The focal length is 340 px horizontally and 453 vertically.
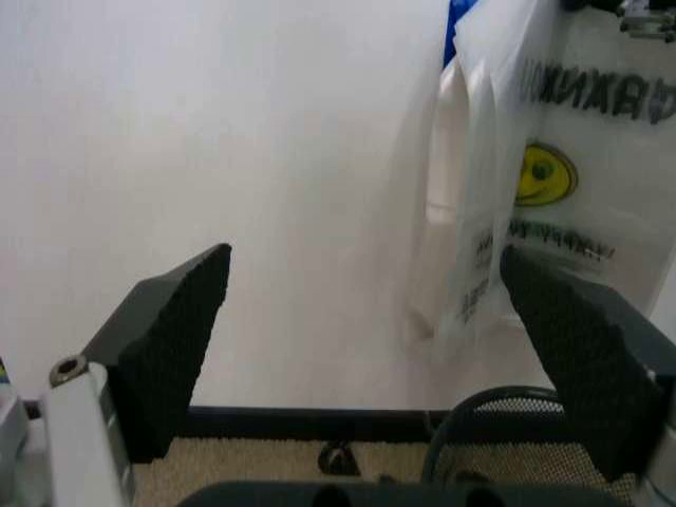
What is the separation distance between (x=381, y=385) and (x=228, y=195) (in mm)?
320

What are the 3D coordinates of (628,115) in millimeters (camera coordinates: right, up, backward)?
(319, 115, -363)

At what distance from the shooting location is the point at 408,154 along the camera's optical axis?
1.432 feet

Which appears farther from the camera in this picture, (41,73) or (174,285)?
(41,73)

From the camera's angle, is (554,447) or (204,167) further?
(554,447)

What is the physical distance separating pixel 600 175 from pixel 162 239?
55.7 cm

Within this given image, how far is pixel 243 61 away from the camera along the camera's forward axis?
1.309 feet

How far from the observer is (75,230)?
460mm

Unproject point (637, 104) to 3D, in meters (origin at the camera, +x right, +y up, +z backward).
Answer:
(0.321, 0.122, -0.356)

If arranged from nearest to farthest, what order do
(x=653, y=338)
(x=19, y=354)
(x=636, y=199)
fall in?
(x=653, y=338) → (x=636, y=199) → (x=19, y=354)

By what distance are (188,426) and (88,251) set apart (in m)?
0.255

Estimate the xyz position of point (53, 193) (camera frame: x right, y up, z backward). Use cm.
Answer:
(-37.1, 6.3, -44.4)

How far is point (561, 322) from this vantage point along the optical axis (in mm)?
94

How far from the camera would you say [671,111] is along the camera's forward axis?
1.111 feet

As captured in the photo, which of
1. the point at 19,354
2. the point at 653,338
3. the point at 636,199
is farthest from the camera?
the point at 19,354

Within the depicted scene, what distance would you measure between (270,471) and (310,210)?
318 millimetres

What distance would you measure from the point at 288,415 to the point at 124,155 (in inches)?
14.69

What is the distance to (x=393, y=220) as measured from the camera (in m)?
0.463

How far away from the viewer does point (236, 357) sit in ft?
1.730

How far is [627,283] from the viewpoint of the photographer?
39.9cm

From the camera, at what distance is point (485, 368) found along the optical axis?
54.1 centimetres

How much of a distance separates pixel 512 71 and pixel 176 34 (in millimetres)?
366

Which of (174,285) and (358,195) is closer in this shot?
(174,285)
